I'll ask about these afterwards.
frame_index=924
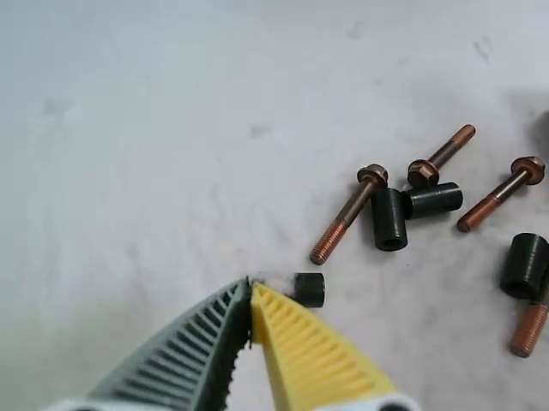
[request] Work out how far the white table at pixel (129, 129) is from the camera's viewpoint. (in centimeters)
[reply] 26.5
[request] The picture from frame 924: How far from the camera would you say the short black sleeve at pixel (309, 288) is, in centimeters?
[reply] 19.3
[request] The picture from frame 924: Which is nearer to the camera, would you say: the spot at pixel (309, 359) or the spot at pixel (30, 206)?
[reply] spot at pixel (309, 359)
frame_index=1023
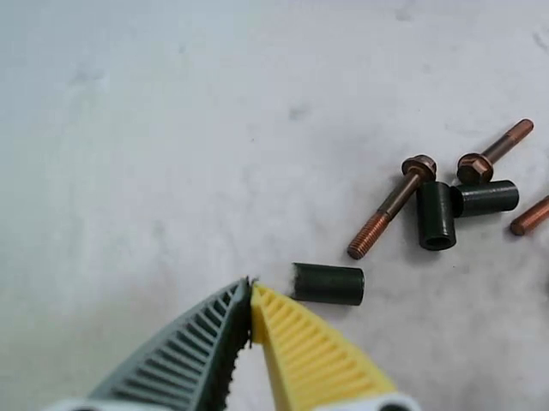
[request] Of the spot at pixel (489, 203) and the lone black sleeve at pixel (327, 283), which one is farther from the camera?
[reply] spot at pixel (489, 203)
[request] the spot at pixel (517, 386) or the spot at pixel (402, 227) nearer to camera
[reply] spot at pixel (517, 386)
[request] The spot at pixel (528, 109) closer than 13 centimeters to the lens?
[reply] no
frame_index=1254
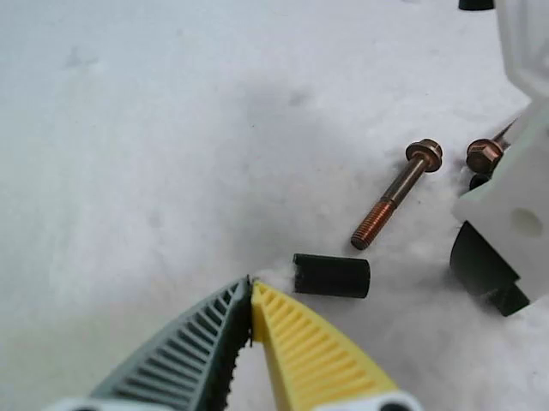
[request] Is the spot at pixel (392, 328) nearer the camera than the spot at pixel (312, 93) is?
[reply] yes
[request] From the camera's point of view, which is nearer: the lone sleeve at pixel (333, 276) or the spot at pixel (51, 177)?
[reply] lone sleeve at pixel (333, 276)
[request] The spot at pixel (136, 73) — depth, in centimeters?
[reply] 24.5
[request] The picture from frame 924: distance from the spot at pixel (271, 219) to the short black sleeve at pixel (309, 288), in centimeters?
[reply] 5.4
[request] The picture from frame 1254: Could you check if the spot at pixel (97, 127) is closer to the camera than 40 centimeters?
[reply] yes
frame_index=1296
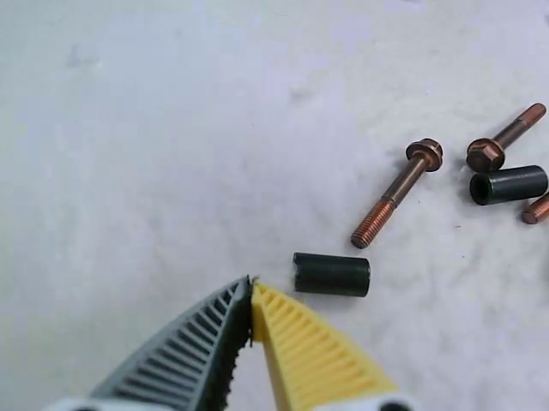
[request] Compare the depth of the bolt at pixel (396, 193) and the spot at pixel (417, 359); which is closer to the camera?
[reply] spot at pixel (417, 359)
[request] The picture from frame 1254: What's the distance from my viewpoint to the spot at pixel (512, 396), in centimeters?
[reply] 16.0
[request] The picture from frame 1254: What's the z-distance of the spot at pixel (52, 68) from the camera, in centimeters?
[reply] 24.5
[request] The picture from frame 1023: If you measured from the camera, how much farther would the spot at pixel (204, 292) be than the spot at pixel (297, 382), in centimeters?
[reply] 10.3
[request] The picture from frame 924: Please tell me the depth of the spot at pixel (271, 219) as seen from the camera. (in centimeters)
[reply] 23.1
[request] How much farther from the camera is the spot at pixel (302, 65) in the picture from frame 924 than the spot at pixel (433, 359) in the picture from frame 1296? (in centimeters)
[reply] 14.3
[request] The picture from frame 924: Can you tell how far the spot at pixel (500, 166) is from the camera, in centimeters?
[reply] 26.0
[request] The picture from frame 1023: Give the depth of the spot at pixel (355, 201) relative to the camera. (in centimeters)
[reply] 21.8
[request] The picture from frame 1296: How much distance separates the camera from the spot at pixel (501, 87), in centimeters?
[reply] 25.0
